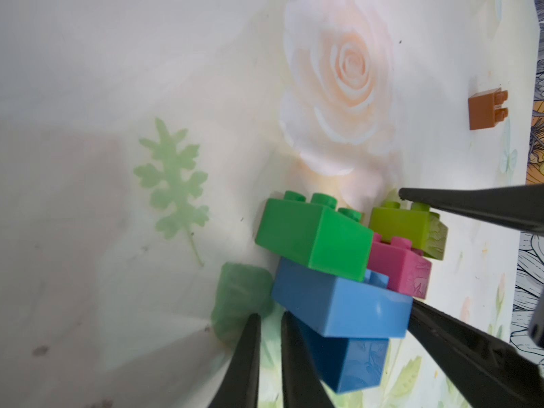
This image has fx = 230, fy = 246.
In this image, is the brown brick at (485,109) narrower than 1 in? no
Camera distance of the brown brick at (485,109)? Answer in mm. Its depth is about 236 mm.
